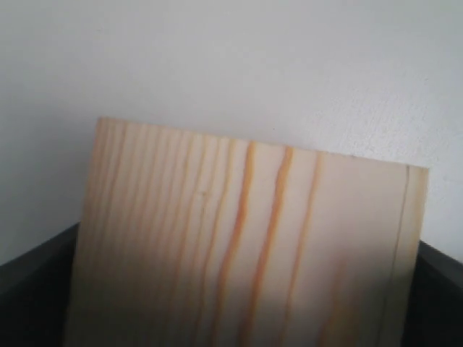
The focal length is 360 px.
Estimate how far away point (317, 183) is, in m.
0.081
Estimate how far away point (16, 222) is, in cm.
16.3
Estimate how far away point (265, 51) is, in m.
0.162
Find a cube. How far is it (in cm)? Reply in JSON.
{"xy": [247, 245], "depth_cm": 8.0}
